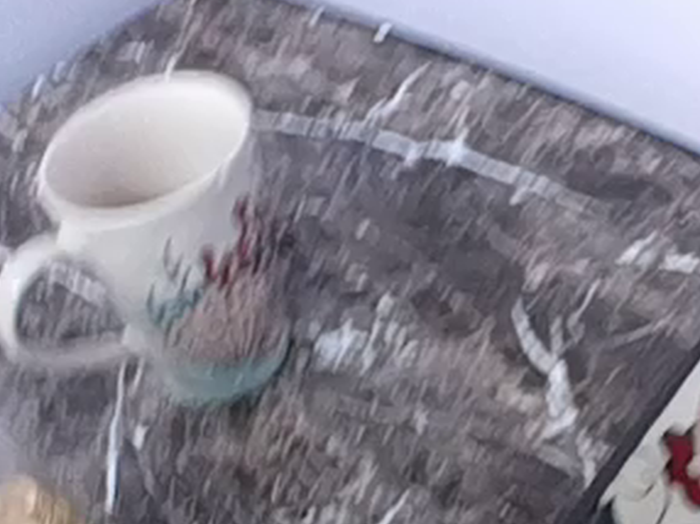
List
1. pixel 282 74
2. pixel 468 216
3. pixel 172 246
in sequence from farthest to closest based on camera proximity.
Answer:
1. pixel 282 74
2. pixel 468 216
3. pixel 172 246

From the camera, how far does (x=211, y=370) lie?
0.392 m

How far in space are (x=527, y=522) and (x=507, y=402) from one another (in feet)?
0.212

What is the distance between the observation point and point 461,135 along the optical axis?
1.755 feet

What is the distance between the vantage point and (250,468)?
38.8 cm

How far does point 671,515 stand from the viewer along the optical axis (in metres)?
0.327

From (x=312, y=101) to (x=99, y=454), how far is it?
0.946 feet

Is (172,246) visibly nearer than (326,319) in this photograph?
Yes

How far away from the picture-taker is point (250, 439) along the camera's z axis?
1.308 feet

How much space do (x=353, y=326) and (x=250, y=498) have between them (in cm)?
10.8

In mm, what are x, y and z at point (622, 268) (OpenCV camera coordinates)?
(148, 2, 442)

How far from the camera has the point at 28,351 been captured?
335 mm

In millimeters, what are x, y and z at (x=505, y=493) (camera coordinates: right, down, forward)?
(68, 103, 359)

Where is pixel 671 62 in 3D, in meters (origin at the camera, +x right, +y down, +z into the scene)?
(0.204, -0.134, 0.508)

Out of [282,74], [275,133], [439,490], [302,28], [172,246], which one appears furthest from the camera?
[302,28]

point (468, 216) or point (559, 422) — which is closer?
point (559, 422)

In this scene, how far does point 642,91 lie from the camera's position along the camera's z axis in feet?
1.771

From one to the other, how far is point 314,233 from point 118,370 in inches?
5.38

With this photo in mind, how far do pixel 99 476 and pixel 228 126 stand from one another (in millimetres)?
180

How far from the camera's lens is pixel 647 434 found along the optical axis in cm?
34.8

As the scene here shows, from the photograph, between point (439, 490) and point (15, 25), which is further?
point (15, 25)

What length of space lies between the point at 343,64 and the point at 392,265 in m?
0.210

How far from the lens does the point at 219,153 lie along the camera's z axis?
1.234 ft
